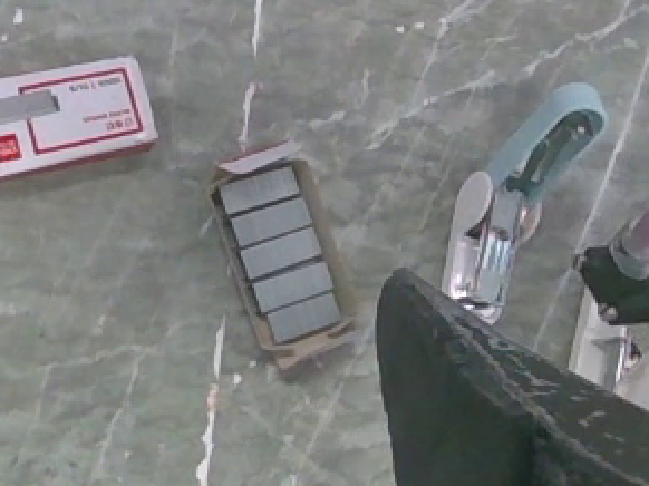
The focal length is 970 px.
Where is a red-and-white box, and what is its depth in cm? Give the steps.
Location: (61, 117)
Endpoints: (51, 70), (70, 164)
Size in pixels = sqrt((70 - 51)**2 + (164 - 70)**2) = 96 px
Actual size ~ 3.7 cm
Distance = focal length * actual size / size in pixels = 970 * 3.7 / 96 = 37.4 cm
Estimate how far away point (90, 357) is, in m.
0.37
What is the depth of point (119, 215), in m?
0.38
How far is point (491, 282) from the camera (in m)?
0.42
